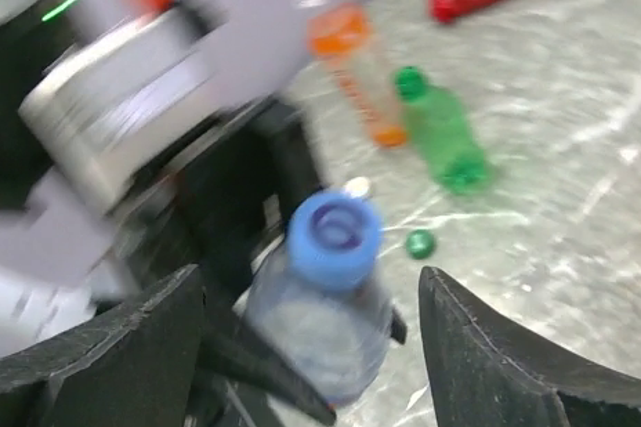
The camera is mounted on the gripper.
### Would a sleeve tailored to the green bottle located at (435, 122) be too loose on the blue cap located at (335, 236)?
yes

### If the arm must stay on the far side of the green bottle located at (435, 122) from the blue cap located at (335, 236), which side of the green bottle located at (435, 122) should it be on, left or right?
right

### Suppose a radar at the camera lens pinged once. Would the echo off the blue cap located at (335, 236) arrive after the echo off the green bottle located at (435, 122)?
no

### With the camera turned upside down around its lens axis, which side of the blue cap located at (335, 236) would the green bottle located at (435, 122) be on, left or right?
left

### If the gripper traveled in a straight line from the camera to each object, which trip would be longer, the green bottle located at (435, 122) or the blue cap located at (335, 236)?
the green bottle

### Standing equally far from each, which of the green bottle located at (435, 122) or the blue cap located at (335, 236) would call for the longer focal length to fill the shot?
the blue cap

